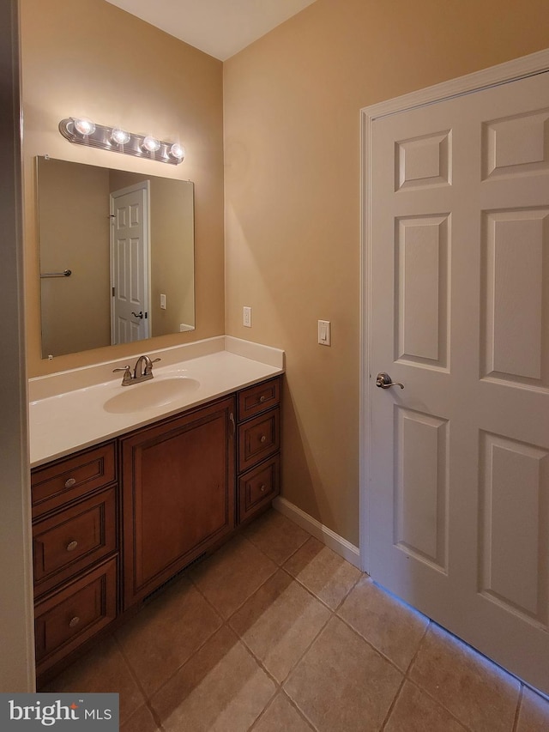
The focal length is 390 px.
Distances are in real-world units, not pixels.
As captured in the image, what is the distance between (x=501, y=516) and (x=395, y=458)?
0.42m

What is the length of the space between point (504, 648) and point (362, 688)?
53 cm

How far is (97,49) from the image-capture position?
1716mm

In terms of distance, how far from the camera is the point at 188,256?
2.19 metres

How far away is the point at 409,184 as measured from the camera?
1.46 m

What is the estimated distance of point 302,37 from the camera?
5.90 ft

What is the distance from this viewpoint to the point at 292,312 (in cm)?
204

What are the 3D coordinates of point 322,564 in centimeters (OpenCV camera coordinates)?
(23, 97, 192)

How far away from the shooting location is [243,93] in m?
2.12

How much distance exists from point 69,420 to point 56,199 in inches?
36.8

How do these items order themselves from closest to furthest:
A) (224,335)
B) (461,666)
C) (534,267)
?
1. (534,267)
2. (461,666)
3. (224,335)

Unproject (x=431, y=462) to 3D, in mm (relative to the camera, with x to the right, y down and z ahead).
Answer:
(616, 380, 1537)

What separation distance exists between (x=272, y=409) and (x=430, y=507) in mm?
912

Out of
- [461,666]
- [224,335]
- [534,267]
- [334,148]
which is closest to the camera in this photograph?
[534,267]

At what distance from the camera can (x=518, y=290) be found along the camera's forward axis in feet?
4.13

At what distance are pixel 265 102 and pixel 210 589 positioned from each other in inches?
93.7

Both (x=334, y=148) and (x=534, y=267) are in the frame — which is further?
(x=334, y=148)

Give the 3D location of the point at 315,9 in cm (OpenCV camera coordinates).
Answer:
(18, -157, 173)

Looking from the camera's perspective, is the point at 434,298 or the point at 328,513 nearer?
the point at 434,298

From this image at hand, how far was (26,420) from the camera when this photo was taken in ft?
2.12

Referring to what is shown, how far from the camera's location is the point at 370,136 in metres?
1.56

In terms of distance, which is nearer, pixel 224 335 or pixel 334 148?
pixel 334 148

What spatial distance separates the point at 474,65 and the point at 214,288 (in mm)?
1570
